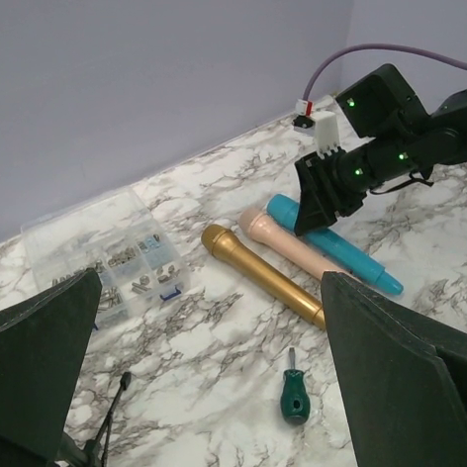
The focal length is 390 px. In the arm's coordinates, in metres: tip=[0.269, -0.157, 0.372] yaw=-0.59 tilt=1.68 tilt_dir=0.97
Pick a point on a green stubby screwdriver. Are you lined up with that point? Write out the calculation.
Green stubby screwdriver: pixel (296, 402)
Spot straight below the gripper: below the image
Gap right in the image ~ 0.069 m
Gap up in the image ~ 0.085 m
Image right, in the arm's axes = (cos(yaw), sin(yaw)) = (cos(-0.59), sin(-0.59)) = (0.831, -0.556)
Image up, in the arm's axes = (-sin(yaw), cos(yaw)) = (0.556, 0.831)
Move = gap right * image right + gap up * image up = 0.069 * (0.831, -0.556) + 0.085 * (0.556, 0.831) = (0.105, 0.032) m
Target = tip + move = (0.269, -0.157) + (0.105, 0.032) = (0.374, -0.125) m
Distance to move = sqrt(0.105**2 + 0.032**2) = 0.110 m
Lined up (within 0.02 m)? 0.110 >= 0.02, so no
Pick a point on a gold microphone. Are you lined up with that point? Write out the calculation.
Gold microphone: pixel (221, 241)
Spot straight below the gripper: below the image
Gap right in the image ~ -0.016 m
Gap up in the image ~ 0.320 m
Image right, in the arm's axes = (cos(yaw), sin(yaw)) = (cos(-0.59), sin(-0.59)) = (0.831, -0.556)
Image up, in the arm's axes = (-sin(yaw), cos(yaw)) = (0.556, 0.831)
Move = gap right * image right + gap up * image up = -0.016 * (0.831, -0.556) + 0.320 * (0.556, 0.831) = (0.165, 0.275) m
Target = tip + move = (0.269, -0.157) + (0.165, 0.275) = (0.434, 0.118) m
Distance to move = sqrt(0.165**2 + 0.275**2) = 0.321 m
Lined up (within 0.02 m)? 0.321 >= 0.02, so no
